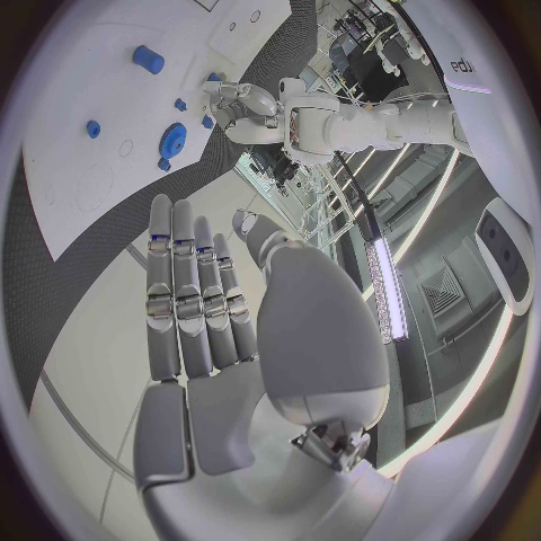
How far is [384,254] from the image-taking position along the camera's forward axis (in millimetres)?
542

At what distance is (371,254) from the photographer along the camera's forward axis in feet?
1.946

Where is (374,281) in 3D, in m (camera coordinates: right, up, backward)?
(0.466, -0.034, -0.553)

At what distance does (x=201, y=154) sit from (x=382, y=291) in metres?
0.774

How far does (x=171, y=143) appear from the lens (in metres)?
0.212

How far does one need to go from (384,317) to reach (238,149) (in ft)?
2.866

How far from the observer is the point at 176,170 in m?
0.320

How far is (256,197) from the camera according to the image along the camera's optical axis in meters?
1.460

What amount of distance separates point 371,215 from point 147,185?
0.862 meters

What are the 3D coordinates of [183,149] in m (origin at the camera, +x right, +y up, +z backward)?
(-0.192, 0.228, -0.281)

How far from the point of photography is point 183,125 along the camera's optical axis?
0.213m

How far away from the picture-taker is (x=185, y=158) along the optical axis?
0.318 meters

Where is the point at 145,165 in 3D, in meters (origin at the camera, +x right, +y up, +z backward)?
(-0.221, 0.157, -0.203)

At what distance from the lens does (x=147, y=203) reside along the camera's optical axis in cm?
28.8

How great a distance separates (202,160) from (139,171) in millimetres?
258

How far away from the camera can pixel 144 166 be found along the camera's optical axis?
0.663 feet
